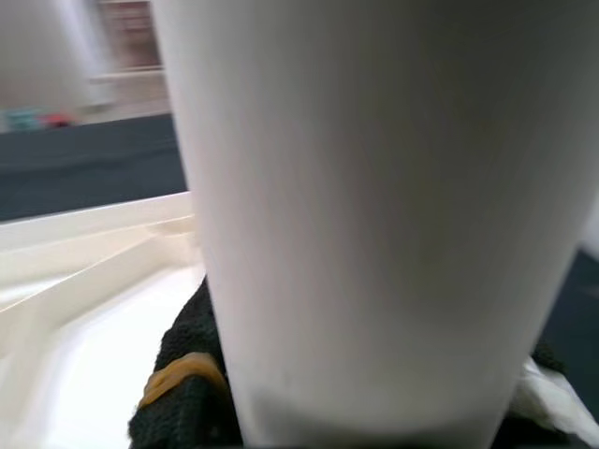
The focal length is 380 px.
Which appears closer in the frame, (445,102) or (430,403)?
(445,102)

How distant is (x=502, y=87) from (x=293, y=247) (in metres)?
0.031

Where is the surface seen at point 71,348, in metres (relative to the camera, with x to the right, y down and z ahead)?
(-0.148, 0.082, 0.246)

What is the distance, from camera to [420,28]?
0.131ft

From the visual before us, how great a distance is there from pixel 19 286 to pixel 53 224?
0.197ft

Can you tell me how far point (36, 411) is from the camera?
0.205 m

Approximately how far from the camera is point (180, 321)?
74mm

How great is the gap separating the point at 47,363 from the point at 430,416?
0.253 m

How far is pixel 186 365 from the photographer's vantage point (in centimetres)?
7.0

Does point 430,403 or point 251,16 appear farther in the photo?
point 430,403

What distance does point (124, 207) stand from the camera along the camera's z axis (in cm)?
34.4

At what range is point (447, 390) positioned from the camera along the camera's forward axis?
6.3 cm

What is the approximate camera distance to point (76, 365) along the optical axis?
234mm

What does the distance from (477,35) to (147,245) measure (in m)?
0.304

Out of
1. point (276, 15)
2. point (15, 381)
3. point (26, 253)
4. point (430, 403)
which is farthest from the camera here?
point (26, 253)

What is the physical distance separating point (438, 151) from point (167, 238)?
0.970ft

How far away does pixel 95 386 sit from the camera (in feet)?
0.723

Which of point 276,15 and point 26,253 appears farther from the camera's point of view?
point 26,253

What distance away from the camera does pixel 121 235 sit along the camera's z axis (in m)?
0.326

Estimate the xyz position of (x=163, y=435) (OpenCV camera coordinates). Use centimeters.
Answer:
(-2.3, 3.5, 6.3)

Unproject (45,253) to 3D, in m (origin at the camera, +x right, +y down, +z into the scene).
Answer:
(-0.212, 0.026, 0.316)

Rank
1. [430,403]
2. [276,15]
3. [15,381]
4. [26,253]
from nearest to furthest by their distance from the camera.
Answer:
1. [276,15]
2. [430,403]
3. [15,381]
4. [26,253]
